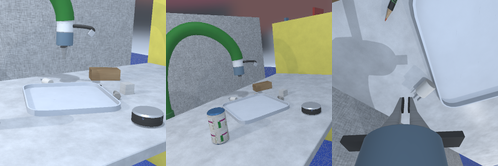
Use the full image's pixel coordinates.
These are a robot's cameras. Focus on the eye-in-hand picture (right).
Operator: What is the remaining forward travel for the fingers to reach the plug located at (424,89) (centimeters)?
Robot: That'd be 7.7 centimeters.
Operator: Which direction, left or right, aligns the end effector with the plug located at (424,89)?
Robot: I'm going with right.
